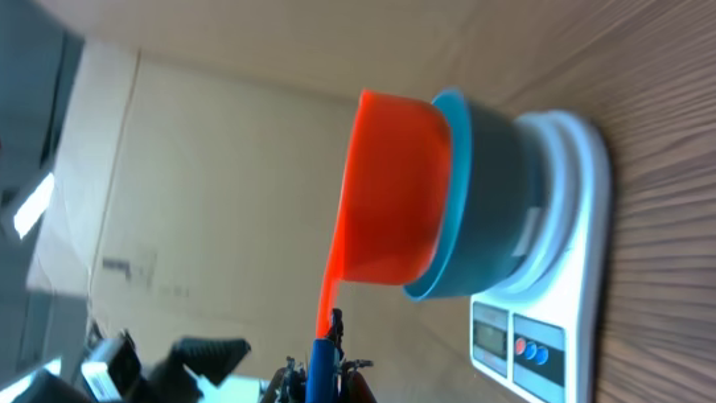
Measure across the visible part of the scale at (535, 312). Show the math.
True span: about 21.6 cm
Opposite edges: (526, 399), (554, 111)
Span in the image = sqrt((554 - 526)^2 + (399 - 111)^2) = 289 px
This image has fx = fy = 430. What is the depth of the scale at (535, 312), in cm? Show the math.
Depth = focal length * true span / span in the image = 430 * 21.6 / 289 = 32.1 cm
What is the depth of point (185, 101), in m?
1.031
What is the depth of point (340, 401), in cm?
7.8
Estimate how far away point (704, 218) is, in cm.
21.9
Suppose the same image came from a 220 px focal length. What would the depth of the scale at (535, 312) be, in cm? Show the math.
Depth = focal length * true span / span in the image = 220 * 21.6 / 289 = 16.4 cm
